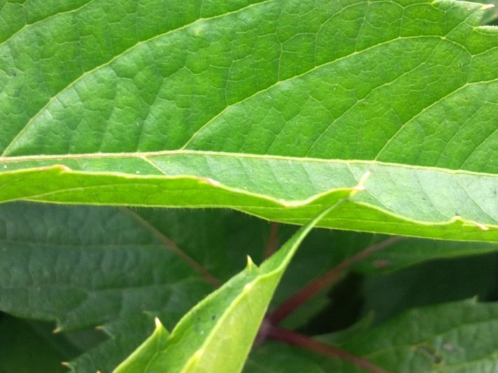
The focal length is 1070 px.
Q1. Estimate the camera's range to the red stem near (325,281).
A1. That's 10.2 cm.

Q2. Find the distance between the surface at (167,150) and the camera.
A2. That's 8.3 cm.

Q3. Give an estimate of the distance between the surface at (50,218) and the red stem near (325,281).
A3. Straight line: 2.7 cm.

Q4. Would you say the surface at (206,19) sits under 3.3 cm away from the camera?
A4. no

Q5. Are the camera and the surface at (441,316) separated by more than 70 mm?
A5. yes

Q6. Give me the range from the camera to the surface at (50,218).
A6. About 9.3 cm.

